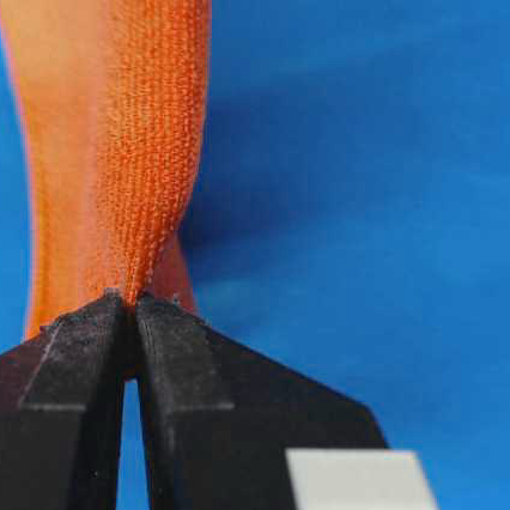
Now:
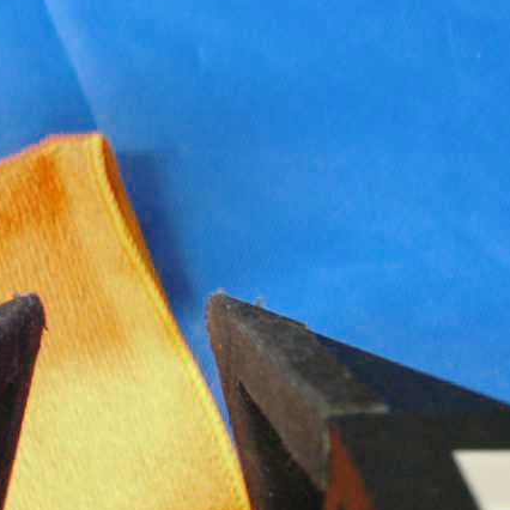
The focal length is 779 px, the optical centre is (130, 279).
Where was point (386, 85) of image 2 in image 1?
out of view
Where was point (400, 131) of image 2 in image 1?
out of view
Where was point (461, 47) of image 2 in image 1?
out of view
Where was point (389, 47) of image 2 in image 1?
out of view
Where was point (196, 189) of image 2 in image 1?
out of view
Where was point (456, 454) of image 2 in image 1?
on the gripper
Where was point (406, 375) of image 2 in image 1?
on the gripper
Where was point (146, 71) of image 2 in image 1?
out of view
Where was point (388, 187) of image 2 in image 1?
out of view
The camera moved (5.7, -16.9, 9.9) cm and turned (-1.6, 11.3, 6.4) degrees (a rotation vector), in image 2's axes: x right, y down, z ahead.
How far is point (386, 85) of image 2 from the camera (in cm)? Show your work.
Match in image 1: out of view, so can't triangulate
Depth ≈ 24.5 cm
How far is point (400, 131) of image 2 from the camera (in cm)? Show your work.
Match in image 1: out of view, so can't triangulate
Depth ≈ 24.3 cm
